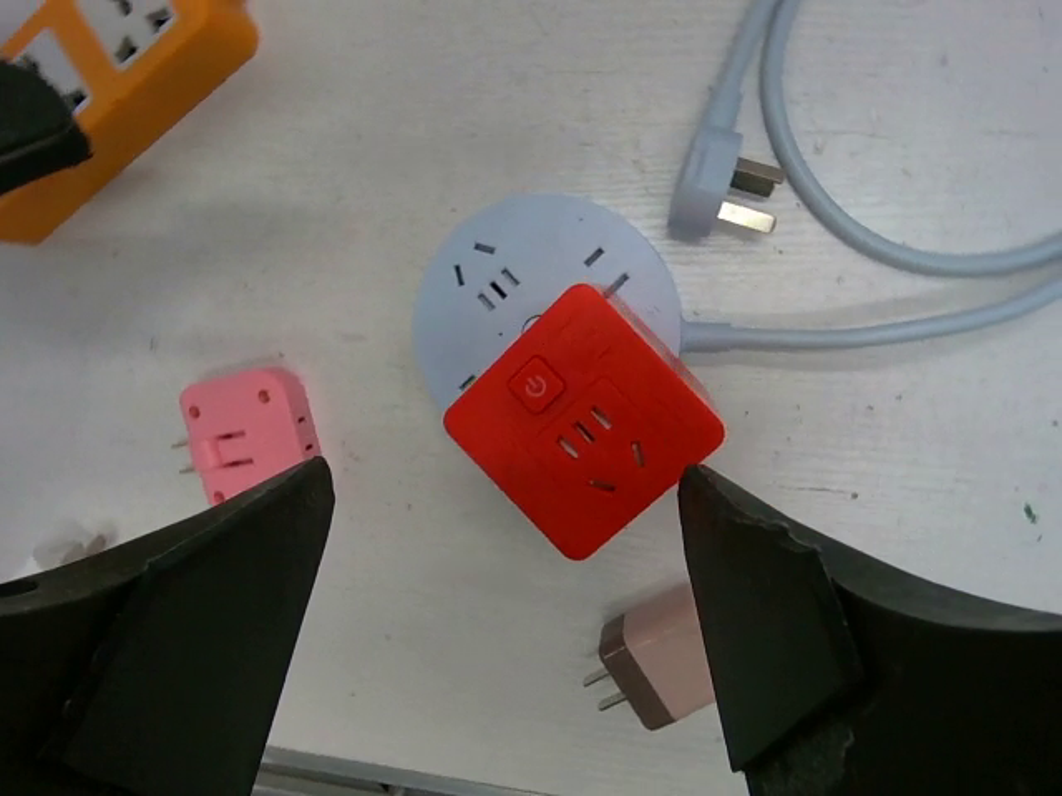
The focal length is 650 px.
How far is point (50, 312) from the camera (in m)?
0.314
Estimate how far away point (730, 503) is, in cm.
11.7
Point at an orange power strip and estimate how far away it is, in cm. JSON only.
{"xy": [130, 65], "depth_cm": 25.2}
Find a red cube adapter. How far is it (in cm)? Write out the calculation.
Location: (588, 418)
Edge pixels: (513, 343), (657, 496)
Apparent size = sqrt((657 - 513)^2 + (496 - 343)^2) = 210 px
Actual size ≈ 5.8 cm
Distance = focal length * actual size / apparent size = 650 * 5.8 / 210 = 18.0 cm
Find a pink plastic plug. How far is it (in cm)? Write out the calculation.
Location: (249, 418)
Edge pixels: (190, 447), (311, 416)
Apparent size = sqrt((311 - 190)^2 + (447 - 416)^2) = 125 px
Actual size ≈ 5.7 cm
Distance = focal length * actual size / apparent size = 650 * 5.7 / 125 = 29.6 cm
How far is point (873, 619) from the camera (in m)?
0.068
